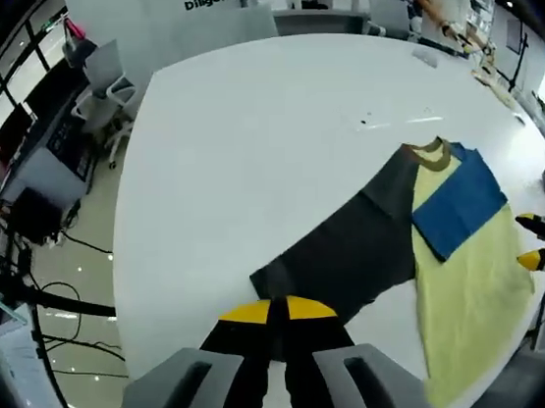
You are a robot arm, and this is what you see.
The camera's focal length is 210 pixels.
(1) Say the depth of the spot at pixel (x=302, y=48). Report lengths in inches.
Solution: 21.5
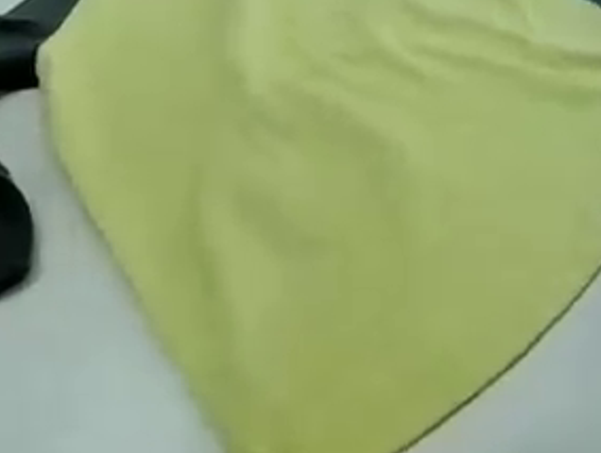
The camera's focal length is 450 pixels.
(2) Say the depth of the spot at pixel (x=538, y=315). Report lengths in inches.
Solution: 5.7
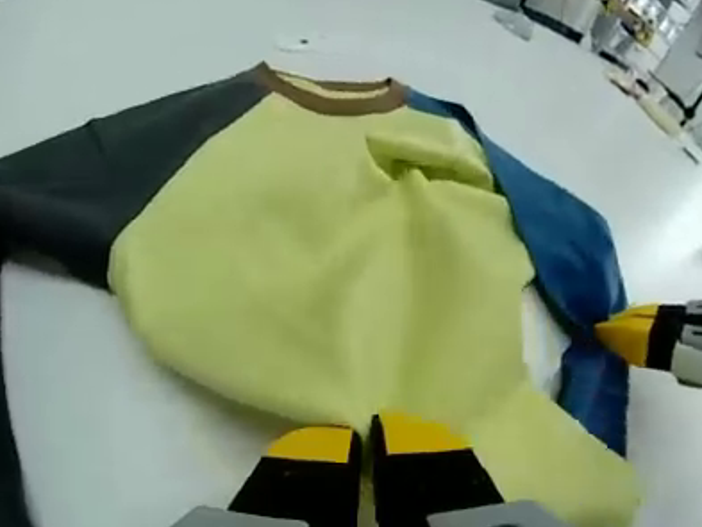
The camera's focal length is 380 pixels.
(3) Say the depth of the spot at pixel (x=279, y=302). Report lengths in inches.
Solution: 6.0
